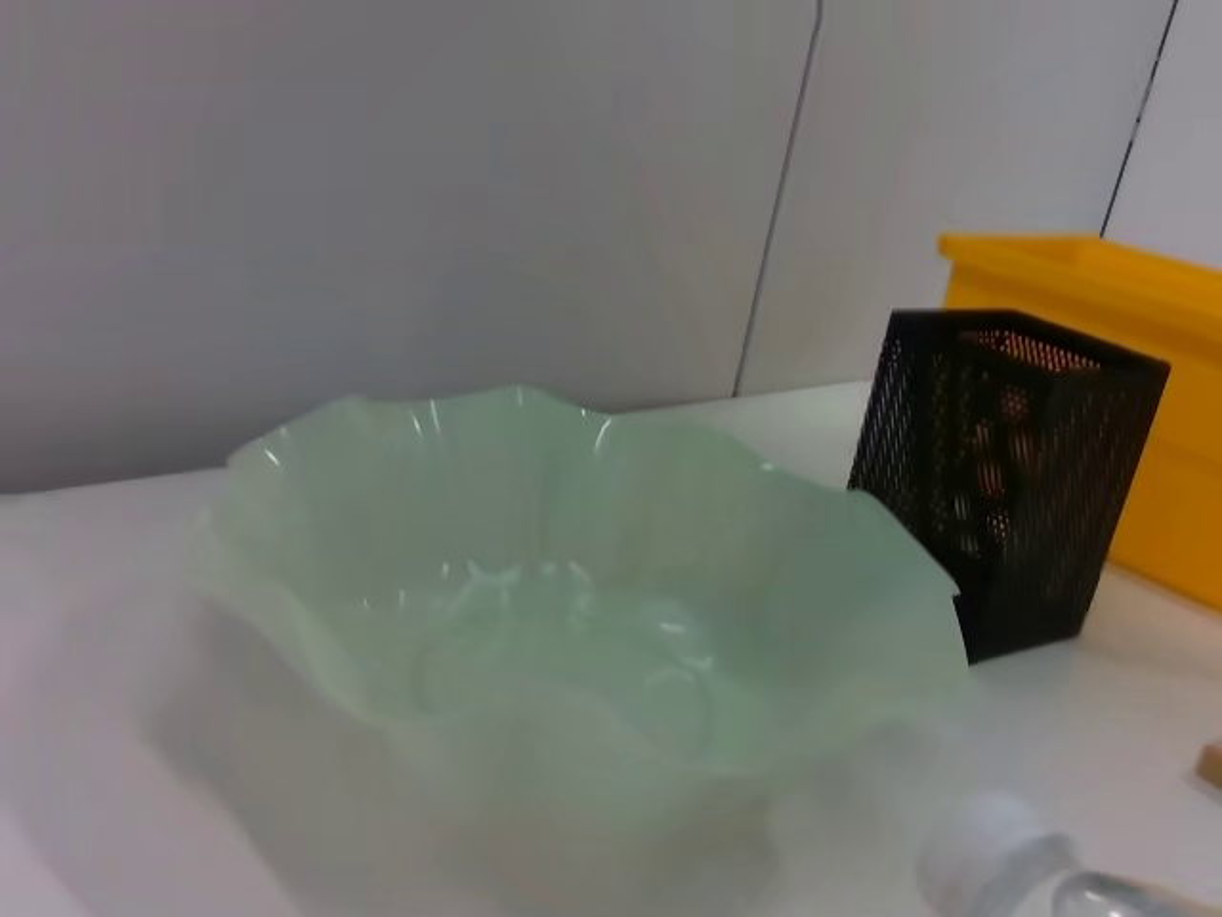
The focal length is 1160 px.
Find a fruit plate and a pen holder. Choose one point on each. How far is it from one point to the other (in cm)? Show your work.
Fruit plate: pixel (289, 497), depth ≈ 35.3 cm
Pen holder: pixel (1003, 480), depth ≈ 39.8 cm
Difference in the image plane ≈ 23.1 cm
Depth difference = 39.8 - 35.3 = 4.5 cm
Straight-line distance = √(difference in the image plane² + depth difference²) = √(23.1² + 4.5²) = 23.5 cm
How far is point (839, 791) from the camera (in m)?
0.335
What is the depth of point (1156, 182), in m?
0.884
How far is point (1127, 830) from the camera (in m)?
0.341
